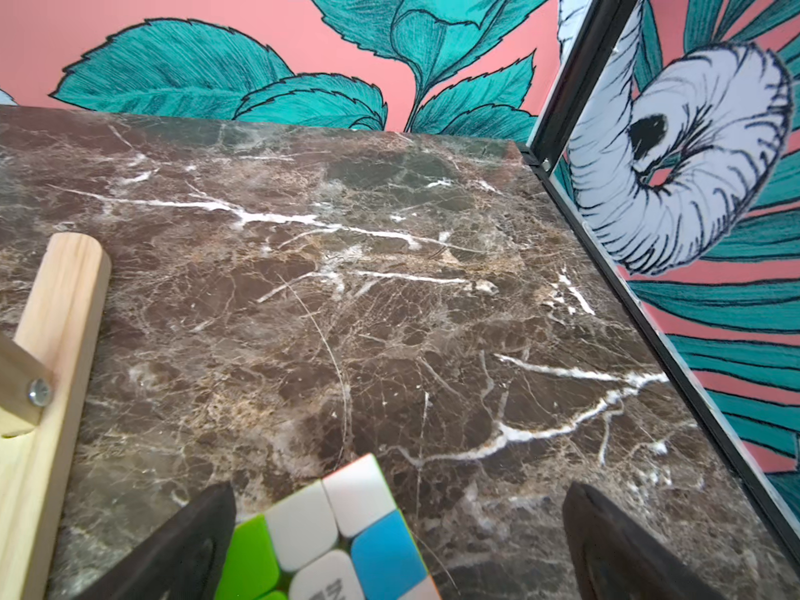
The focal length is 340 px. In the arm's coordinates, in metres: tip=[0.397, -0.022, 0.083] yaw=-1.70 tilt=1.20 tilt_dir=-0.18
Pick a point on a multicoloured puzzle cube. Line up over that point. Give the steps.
Multicoloured puzzle cube: pixel (328, 546)
Going straight down, the gripper lands at: (391, 513)
Offset right in the picture ≈ -0.019 m
Offset up in the picture ≈ -0.009 m
Picture right, in the arm's axes = (cos(yaw), sin(yaw)) = (cos(-1.70), sin(-1.70)) = (-0.129, -0.992)
Picture up, in the arm's axes = (-sin(yaw), cos(yaw)) = (0.992, -0.129)
Move = offset right × picture right + offset up × picture up = -0.019 × (-0.129, -0.992) + (-0.009) × (0.992, -0.129) = (-0.006, 0.020) m
New position = tip + move = (0.397, -0.022) + (-0.006, 0.020) = (0.391, -0.002) m
Distance to move = √((-0.006)² + 0.020²) = 0.021 m
Lined up to begin with (within 0.02 m)? 0.021 ≥ 0.02, so no
